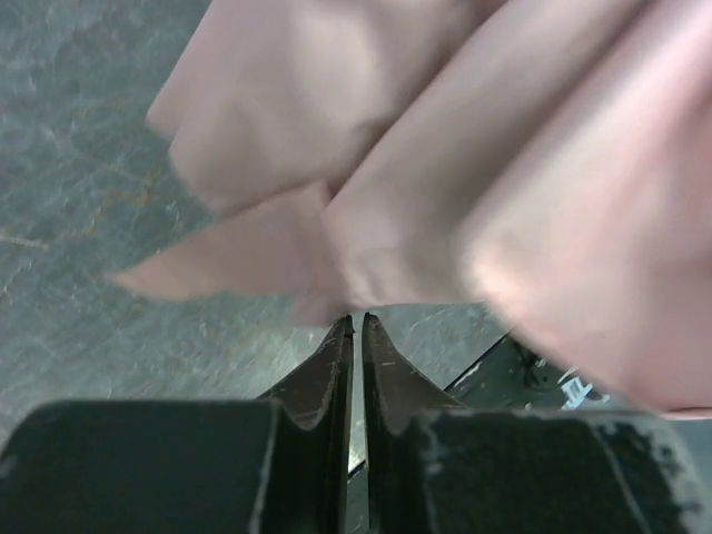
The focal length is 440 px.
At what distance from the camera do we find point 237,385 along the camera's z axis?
0.365m

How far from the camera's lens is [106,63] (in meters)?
0.364

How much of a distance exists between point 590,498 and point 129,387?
1.199 feet

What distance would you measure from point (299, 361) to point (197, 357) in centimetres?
8.8

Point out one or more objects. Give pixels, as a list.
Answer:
- canopy (445,168)

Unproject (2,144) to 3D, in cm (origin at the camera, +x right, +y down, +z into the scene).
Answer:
(-26.8, -9.3, 32.1)

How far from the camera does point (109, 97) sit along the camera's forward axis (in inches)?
14.20

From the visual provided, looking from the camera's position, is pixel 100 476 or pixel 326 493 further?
pixel 326 493

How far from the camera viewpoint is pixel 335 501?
2.58 inches

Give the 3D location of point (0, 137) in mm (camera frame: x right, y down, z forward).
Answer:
(-270, -98, 322)

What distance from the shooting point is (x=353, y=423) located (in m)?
0.129

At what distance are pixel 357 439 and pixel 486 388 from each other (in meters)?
0.161

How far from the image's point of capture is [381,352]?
107 mm

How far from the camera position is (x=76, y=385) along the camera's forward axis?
1.034 ft

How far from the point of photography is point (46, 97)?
1.115 feet

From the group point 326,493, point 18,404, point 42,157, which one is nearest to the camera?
point 326,493

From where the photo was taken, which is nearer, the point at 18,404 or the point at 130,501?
the point at 130,501

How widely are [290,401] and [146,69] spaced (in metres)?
0.401
